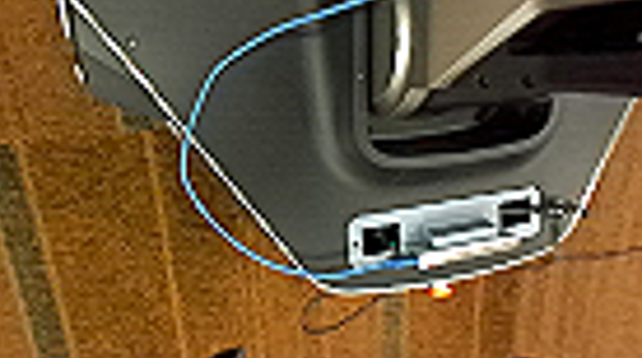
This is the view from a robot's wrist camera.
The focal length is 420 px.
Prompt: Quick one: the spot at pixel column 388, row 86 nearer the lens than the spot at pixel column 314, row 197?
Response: Yes

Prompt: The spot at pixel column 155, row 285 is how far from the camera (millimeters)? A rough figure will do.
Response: About 708 mm

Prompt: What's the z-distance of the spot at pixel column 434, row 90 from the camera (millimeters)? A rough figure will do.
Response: About 309 mm

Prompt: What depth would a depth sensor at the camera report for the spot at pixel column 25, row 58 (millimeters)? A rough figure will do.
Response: About 569 mm

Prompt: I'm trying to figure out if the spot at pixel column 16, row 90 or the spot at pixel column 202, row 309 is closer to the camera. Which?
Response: The spot at pixel column 16, row 90

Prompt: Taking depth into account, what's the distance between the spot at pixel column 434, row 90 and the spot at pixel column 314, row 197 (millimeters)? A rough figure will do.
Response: About 143 mm

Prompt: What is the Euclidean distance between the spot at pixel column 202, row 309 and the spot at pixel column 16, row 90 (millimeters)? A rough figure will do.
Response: About 451 mm

